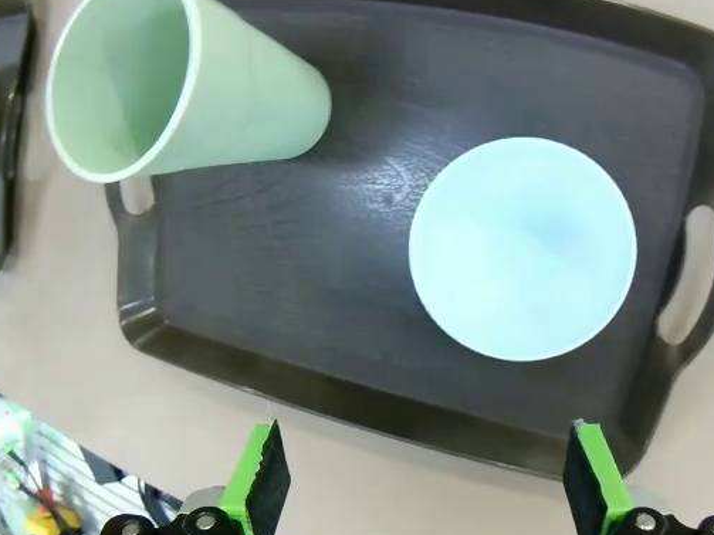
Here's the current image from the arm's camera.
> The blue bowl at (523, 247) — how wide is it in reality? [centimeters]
Close to 11.4 cm.
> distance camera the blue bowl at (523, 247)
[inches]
The camera is 9.9 in from the blue bowl at (523, 247).
